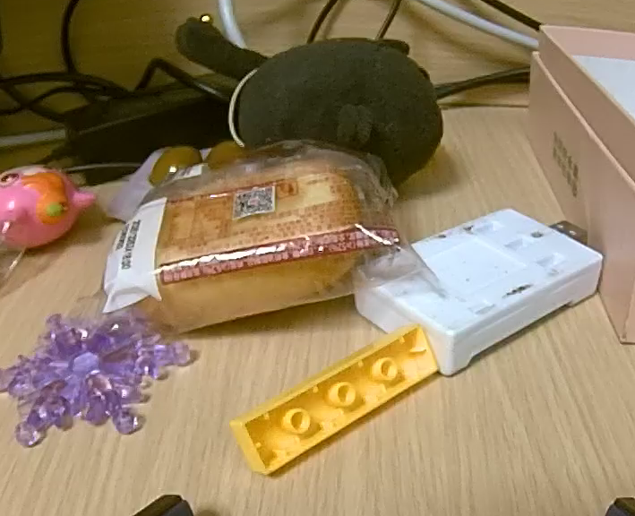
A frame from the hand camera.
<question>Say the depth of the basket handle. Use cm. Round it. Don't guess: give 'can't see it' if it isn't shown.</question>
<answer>can't see it</answer>
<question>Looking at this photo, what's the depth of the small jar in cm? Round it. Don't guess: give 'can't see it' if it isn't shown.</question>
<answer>can't see it</answer>
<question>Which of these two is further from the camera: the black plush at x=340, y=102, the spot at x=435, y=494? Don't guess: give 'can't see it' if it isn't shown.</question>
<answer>black plush at x=340, y=102</answer>
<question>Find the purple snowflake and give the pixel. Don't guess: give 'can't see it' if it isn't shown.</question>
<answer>x=86, y=374</answer>
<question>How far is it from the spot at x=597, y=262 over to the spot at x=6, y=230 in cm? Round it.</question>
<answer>24</answer>
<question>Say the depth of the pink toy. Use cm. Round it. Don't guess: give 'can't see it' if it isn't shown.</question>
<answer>28</answer>
